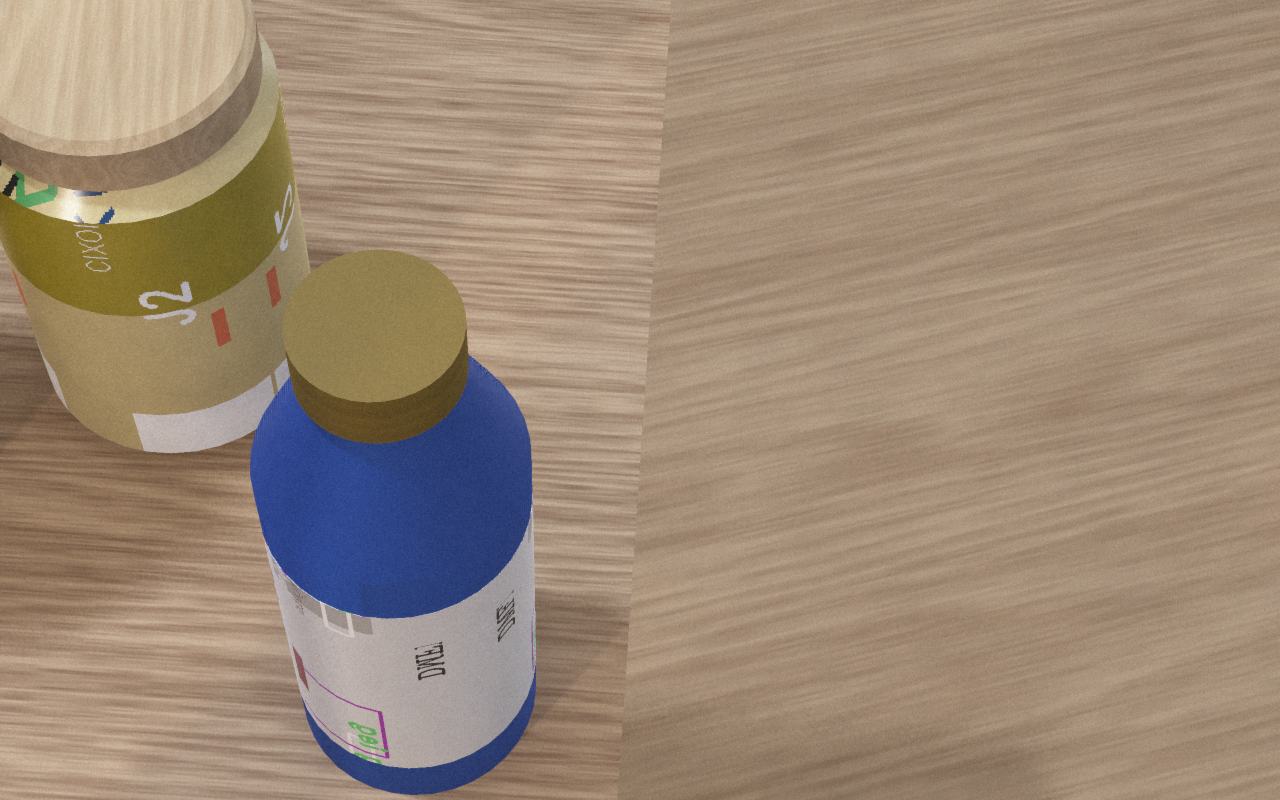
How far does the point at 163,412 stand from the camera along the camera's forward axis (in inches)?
19.34

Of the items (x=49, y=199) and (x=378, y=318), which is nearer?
(x=378, y=318)

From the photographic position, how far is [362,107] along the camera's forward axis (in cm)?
56.8

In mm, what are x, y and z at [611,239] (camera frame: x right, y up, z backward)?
(-7, 40, -549)

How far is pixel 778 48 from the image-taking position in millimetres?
1547

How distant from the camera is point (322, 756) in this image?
47.5cm

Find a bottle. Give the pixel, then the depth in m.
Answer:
(399,527), 0.381 m

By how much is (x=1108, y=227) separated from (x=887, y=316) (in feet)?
0.552

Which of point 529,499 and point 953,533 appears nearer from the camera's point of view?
point 529,499

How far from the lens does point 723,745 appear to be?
50.11 inches

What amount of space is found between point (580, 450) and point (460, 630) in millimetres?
112

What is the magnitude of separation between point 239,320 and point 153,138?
0.064 m

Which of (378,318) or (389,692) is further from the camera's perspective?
(389,692)

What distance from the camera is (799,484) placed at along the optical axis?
136.5 centimetres

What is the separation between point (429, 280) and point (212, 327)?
0.115 metres

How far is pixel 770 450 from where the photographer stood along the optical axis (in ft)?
4.516

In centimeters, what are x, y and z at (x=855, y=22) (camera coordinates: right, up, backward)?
(15.1, 26.5, -156.2)

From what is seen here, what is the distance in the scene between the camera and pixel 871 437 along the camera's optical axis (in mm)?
1384
